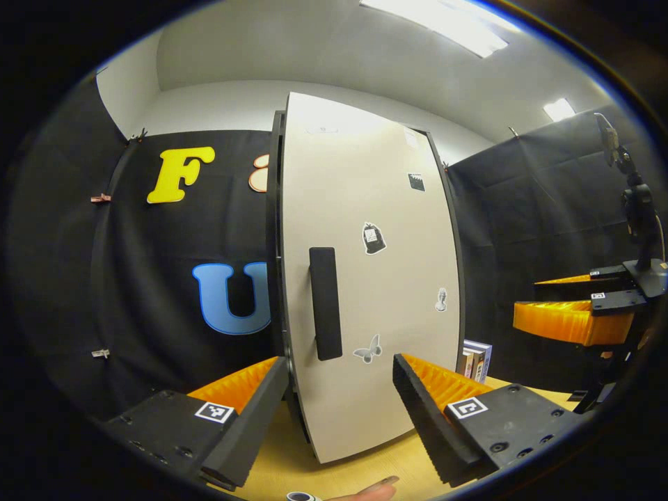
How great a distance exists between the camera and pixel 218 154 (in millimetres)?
821

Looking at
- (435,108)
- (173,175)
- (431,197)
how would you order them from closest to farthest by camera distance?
(431,197), (173,175), (435,108)

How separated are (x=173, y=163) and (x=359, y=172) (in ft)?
2.914

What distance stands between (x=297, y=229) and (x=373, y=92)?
1.808 meters

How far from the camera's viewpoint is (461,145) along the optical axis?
1.472m

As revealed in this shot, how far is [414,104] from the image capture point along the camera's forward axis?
144.8 cm

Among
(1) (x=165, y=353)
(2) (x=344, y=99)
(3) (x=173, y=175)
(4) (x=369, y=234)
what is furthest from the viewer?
(2) (x=344, y=99)

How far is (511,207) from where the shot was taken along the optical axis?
0.872 metres

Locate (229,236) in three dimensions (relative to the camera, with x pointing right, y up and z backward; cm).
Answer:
(-39.6, 5.9, -77.7)

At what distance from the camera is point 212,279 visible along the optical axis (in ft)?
2.358

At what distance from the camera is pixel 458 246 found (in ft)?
1.356

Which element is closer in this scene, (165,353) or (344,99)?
(165,353)

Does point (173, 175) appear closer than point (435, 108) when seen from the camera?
Yes

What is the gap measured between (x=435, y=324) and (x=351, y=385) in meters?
0.194

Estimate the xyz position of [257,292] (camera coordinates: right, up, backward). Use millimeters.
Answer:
(-280, -174, -764)

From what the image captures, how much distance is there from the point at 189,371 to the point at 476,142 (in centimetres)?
281.3

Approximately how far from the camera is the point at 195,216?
74.0cm

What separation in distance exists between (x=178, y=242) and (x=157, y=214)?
17.3 cm

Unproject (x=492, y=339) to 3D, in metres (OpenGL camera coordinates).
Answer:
(0.852, -0.541, -0.878)

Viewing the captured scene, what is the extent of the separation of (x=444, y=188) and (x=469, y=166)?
0.947 meters

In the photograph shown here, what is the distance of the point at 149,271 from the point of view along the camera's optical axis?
62.9 cm

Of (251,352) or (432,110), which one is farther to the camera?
(432,110)

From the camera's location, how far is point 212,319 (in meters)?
0.689
